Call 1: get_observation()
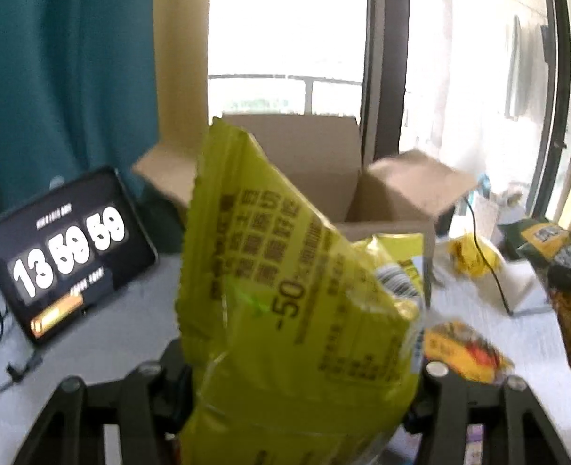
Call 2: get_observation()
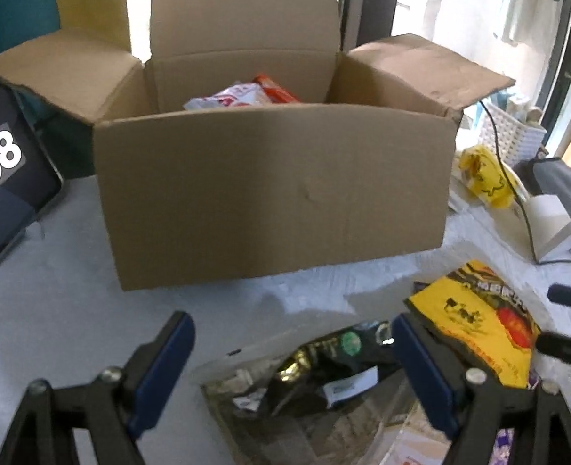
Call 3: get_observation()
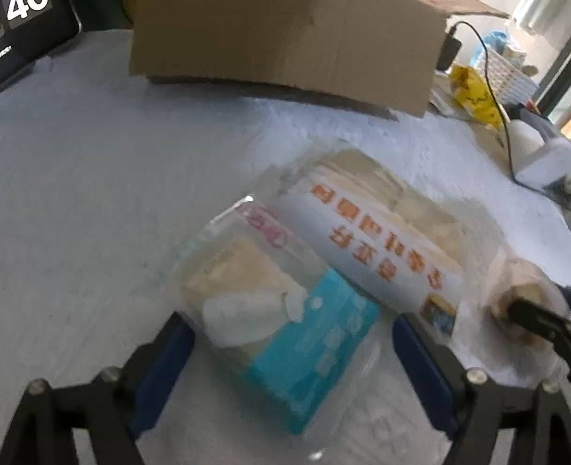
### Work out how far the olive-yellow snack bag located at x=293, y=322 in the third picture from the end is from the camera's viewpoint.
64 mm

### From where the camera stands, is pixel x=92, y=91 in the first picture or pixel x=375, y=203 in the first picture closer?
pixel x=92, y=91 in the first picture

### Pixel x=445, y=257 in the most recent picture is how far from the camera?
149 mm

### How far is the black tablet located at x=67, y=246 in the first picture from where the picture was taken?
312 mm

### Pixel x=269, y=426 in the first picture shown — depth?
61 mm

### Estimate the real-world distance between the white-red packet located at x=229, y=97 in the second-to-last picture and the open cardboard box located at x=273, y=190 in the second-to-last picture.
131 mm

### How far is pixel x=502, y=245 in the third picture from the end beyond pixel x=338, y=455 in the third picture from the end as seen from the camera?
391 mm

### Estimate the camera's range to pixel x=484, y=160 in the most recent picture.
290 mm

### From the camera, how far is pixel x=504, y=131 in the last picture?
333 mm

